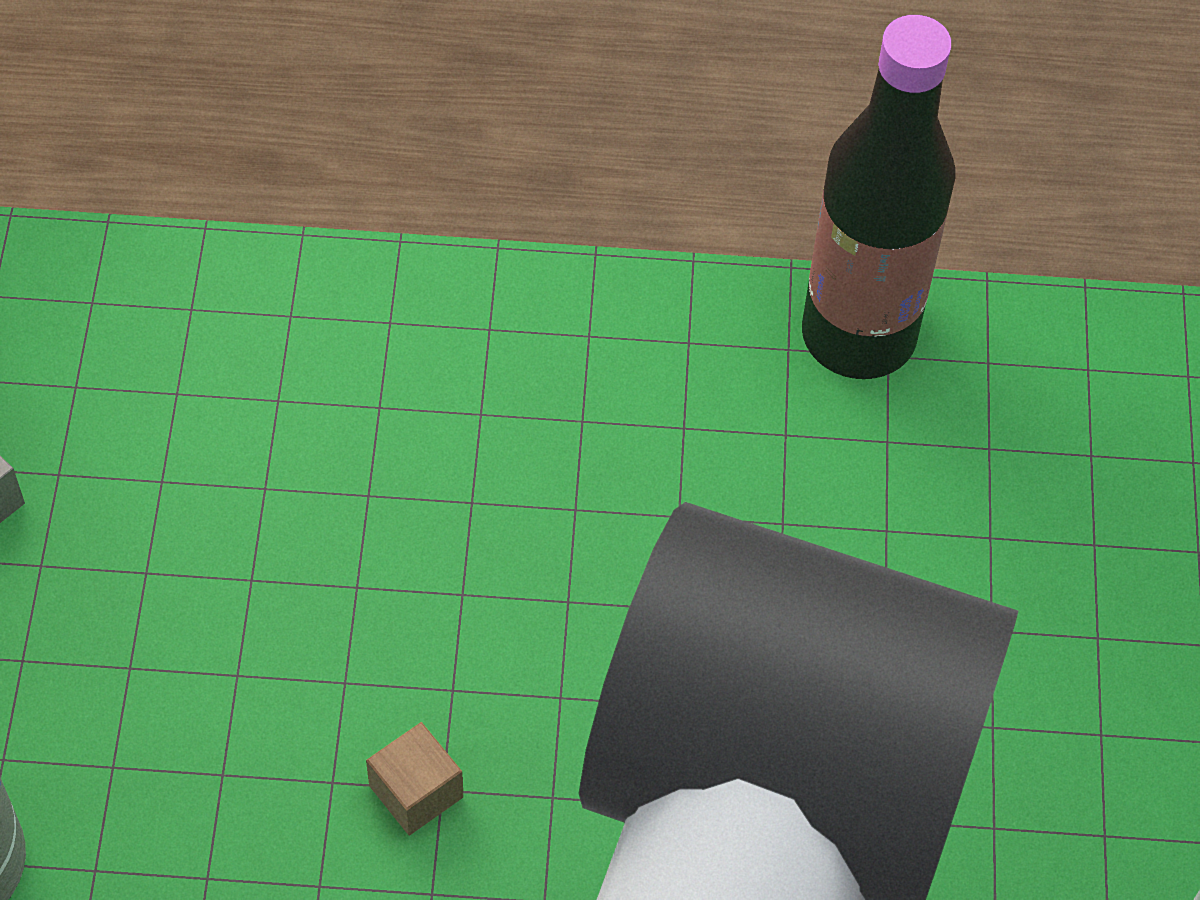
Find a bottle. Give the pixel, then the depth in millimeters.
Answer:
[883,212], 1229 millimeters

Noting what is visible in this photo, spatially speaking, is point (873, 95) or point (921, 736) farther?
point (873, 95)

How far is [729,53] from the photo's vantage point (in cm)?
264.7

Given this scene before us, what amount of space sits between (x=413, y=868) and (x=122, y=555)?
217 millimetres

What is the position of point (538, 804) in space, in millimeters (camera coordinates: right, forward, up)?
(-28, 1227, -164)

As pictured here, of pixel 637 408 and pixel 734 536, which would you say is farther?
pixel 637 408

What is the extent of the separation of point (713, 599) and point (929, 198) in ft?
1.64

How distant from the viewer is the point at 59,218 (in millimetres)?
1388

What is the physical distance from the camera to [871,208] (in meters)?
1.23

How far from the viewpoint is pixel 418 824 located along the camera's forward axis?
121.3cm

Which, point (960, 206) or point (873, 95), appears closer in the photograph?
point (873, 95)

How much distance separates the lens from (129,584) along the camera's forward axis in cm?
128.0

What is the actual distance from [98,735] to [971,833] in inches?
16.06

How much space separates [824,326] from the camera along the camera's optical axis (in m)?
1.33

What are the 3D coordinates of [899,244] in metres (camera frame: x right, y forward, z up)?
(0.141, 1.248, 0.097)

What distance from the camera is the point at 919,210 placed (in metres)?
1.23

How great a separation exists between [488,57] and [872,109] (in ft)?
4.83

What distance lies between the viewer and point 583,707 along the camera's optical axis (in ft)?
4.11
